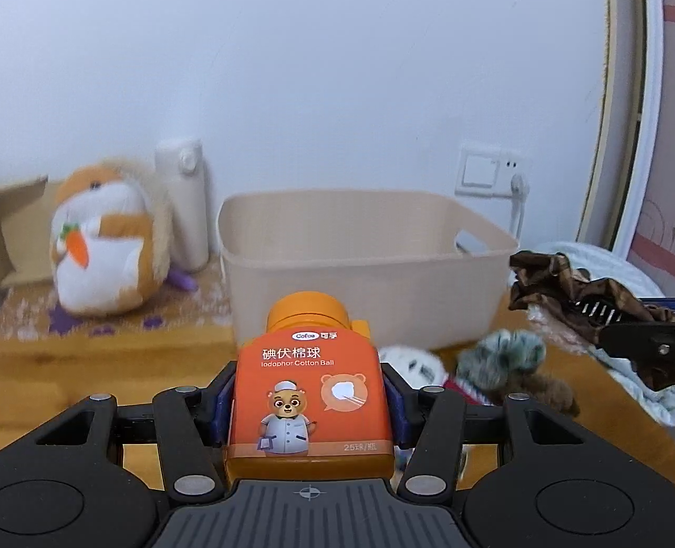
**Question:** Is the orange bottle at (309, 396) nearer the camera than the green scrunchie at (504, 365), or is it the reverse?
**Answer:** the orange bottle

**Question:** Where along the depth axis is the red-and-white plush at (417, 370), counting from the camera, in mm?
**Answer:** 294 mm

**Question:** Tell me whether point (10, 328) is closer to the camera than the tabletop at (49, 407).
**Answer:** no

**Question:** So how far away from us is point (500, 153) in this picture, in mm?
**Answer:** 650 mm

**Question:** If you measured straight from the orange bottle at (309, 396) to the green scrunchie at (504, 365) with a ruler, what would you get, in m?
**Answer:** 0.27 m

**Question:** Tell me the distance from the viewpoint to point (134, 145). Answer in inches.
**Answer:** 19 in

